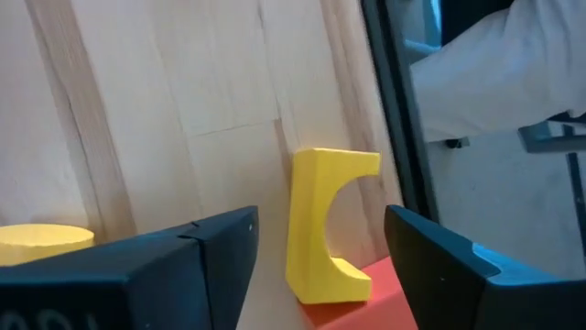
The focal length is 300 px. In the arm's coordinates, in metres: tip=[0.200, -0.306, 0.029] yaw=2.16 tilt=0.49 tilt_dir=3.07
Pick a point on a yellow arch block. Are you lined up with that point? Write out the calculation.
Yellow arch block: pixel (316, 221)
Going straight down, the gripper lands at: (317, 217)
Error right in the picture ~ -0.001 m
Error up in the picture ~ -0.002 m
Picture right, in the arm's axes = (cos(yaw), sin(yaw)) = (cos(2.16), sin(2.16)) = (-0.556, 0.831)
Picture up, in the arm's axes = (-sin(yaw), cos(yaw)) = (-0.831, -0.556)
Move = error right * picture right + error up * picture up = -0.001 * (-0.556, 0.831) + (-0.002) * (-0.831, -0.556) = (0.002, 0.000) m
Target = tip + move = (0.200, -0.306) + (0.002, 0.000) = (0.202, -0.306) m
Distance to move = sqrt(0.002**2 + 0.000**2) = 0.002 m
Lined up (within 0.02 m)? 0.002 < 0.02, so yes
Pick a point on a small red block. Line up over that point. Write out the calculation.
Small red block: pixel (375, 285)
Going straight down, the gripper lands at: (317, 217)
Error right in the picture ~ 0.032 m
Error up in the picture ~ -0.033 m
Picture right, in the arm's axes = (cos(yaw), sin(yaw)) = (cos(2.16), sin(2.16)) = (-0.556, 0.831)
Picture up, in the arm's axes = (-sin(yaw), cos(yaw)) = (-0.831, -0.556)
Move = error right * picture right + error up * picture up = 0.032 * (-0.556, 0.831) + (-0.033) * (-0.831, -0.556) = (0.010, 0.045) m
Target = tip + move = (0.200, -0.306) + (0.010, 0.045) = (0.210, -0.261) m
Distance to move = sqrt(0.010**2 + 0.045**2) = 0.046 m
Already lined up (within 0.02 m)? 0.046 >= 0.02, so no
